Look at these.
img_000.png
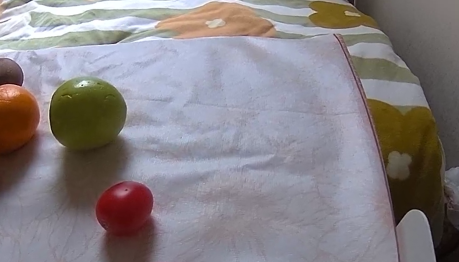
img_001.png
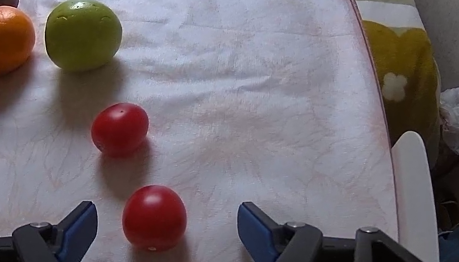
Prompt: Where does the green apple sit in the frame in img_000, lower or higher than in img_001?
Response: lower

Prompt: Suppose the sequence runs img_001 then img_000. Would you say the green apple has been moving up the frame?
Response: no

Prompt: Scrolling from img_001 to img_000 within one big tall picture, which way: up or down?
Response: up

